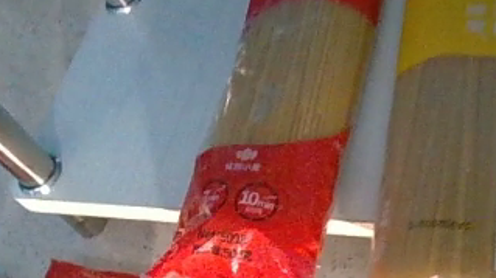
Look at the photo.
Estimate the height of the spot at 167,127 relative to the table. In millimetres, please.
64 mm
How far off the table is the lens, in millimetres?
332 mm
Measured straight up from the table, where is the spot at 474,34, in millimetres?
95 mm
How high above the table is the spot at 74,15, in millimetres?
0 mm
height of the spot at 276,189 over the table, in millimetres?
97 mm
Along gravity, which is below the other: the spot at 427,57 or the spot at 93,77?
The spot at 93,77
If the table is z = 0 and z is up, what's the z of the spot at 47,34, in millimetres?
0 mm
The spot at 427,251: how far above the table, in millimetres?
96 mm
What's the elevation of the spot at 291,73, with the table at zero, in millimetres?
96 mm
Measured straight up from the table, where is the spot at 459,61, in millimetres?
94 mm
